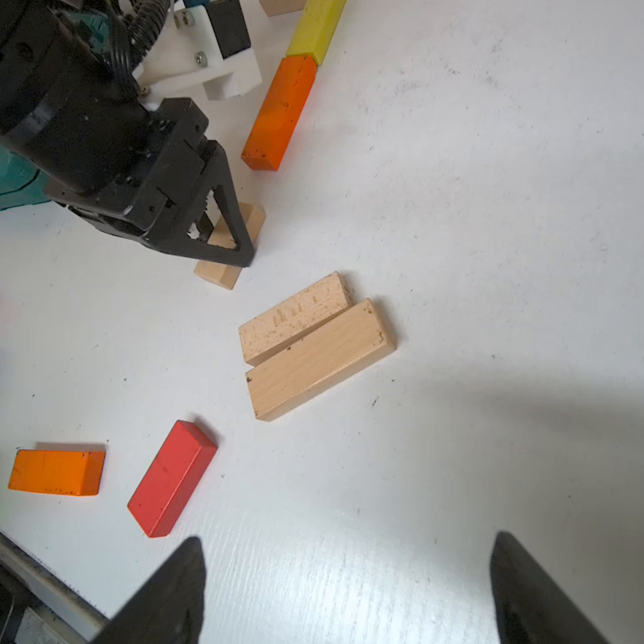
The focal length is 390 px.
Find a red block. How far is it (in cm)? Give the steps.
Pixel: (176, 469)
Edge pixels: (149, 467), (192, 492)
Apparent size = √((192 − 149)² + (492 − 467)²) = 50 px
Physical size ≈ 3.3 cm
Depth = focal length × physical size / apparent size = 390 × 3.3 / 50 = 25.7 cm
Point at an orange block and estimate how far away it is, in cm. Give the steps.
Pixel: (277, 121)
Edge pixels: (256, 169), (304, 55)
Apparent size = √((304 − 256)² + (169 − 55)²) = 124 px
Physical size ≈ 9.6 cm
Depth = focal length × physical size / apparent size = 390 × 9.6 / 124 = 30.2 cm
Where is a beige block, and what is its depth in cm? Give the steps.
Pixel: (353, 342)
Edge pixels: (252, 401), (383, 323)
Apparent size = √((383 − 252)² + (401 − 323)²) = 152 px
Physical size ≈ 9.0 cm
Depth = focal length × physical size / apparent size = 390 × 9.0 / 152 = 23.1 cm
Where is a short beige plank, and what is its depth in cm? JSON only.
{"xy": [222, 275], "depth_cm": 28.2}
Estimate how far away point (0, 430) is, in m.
0.362
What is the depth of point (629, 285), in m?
0.182
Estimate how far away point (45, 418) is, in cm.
33.8
